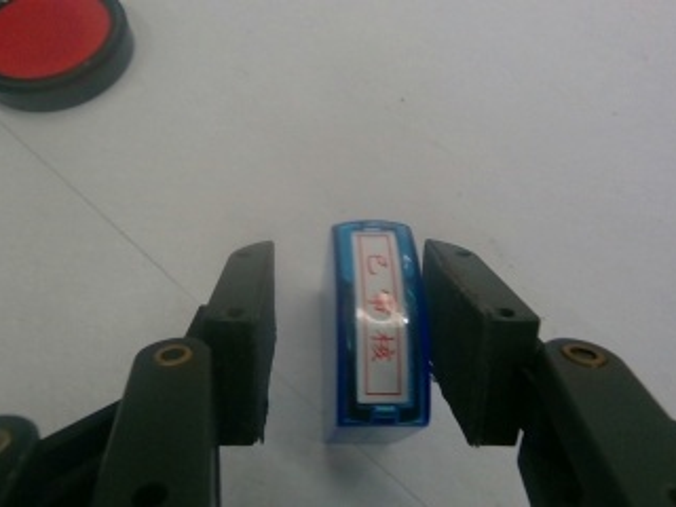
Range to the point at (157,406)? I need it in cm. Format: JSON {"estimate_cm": 5.8}
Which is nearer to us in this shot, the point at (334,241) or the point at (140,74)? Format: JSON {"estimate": "point at (334,241)"}
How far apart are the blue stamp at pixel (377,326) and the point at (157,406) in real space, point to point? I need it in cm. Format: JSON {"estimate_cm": 5.2}
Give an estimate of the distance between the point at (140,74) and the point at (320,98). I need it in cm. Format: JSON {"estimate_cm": 8.1}
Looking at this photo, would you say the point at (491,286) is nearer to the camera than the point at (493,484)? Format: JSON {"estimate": true}
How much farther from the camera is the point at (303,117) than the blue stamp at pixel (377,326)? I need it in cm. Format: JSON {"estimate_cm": 9.3}
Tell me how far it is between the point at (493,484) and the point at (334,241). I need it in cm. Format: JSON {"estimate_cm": 8.9}
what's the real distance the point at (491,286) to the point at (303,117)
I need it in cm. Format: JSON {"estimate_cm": 13.1}
